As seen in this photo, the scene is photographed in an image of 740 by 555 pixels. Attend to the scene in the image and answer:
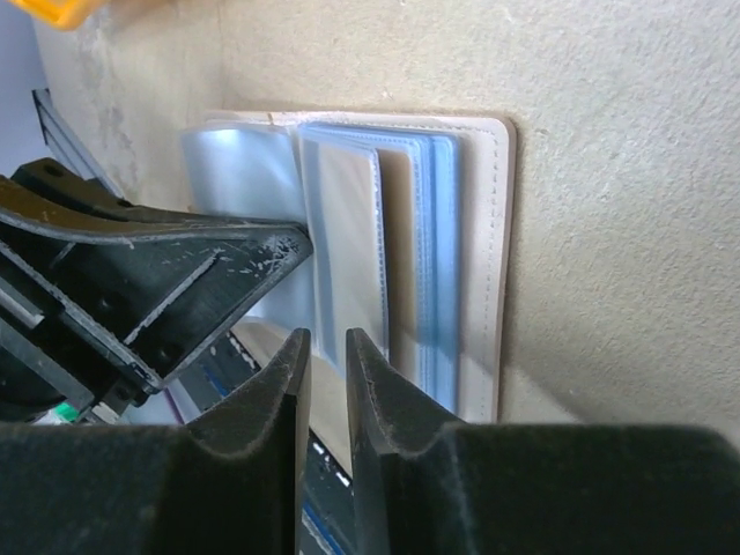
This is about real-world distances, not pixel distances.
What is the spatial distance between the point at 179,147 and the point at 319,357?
149mm

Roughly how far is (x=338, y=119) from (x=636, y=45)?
0.306 feet

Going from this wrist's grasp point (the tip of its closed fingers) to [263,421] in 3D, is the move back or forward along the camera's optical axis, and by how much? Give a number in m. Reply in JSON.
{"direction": "back", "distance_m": 0.072}

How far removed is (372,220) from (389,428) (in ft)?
0.301

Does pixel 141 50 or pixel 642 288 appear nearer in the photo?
pixel 642 288

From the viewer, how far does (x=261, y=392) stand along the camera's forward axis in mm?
92

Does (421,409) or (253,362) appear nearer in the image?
(421,409)

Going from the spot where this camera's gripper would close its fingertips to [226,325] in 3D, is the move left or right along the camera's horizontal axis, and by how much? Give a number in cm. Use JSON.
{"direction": "left", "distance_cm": 4.3}

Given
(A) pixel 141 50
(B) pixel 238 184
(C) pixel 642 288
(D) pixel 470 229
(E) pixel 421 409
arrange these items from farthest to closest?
(A) pixel 141 50 > (B) pixel 238 184 > (D) pixel 470 229 > (C) pixel 642 288 > (E) pixel 421 409

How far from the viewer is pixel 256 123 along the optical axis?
205mm

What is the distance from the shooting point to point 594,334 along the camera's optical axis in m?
0.123

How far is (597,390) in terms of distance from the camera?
127mm

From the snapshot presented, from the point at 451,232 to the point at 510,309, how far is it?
0.086 feet

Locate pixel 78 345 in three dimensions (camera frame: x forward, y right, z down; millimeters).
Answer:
(182, -111, 26)

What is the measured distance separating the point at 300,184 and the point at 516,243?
0.088 metres

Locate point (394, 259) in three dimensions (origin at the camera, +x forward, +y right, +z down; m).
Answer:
(0.163, 0.008, -0.006)

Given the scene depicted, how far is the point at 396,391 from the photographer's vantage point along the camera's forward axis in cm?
9.4

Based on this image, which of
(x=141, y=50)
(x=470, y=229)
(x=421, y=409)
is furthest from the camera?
(x=141, y=50)

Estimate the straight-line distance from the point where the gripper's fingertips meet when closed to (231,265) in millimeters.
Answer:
60

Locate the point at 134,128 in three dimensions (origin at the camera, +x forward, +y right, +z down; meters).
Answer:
(0.329, -0.159, -0.101)

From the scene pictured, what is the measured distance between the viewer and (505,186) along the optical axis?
0.125 m

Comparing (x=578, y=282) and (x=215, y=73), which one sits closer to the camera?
(x=578, y=282)

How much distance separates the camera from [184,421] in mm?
464

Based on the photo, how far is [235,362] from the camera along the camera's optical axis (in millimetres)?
318

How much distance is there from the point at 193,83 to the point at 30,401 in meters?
0.163

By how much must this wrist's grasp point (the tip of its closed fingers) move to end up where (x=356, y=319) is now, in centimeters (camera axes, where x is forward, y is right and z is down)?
(3.7, 0.8, -0.2)

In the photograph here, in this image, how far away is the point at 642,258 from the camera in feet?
0.357
